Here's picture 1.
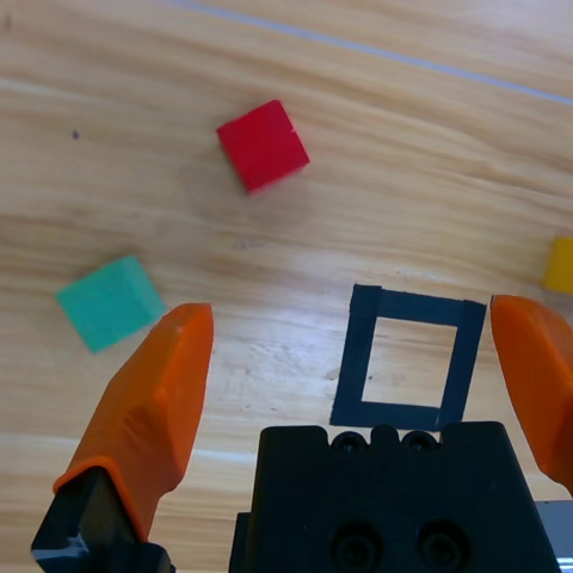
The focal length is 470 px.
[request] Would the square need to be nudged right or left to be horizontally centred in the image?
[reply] right
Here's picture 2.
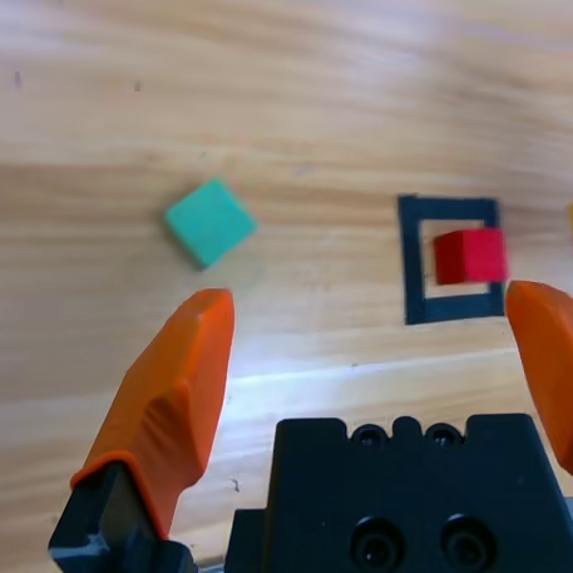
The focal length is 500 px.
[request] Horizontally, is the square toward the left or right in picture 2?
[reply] right
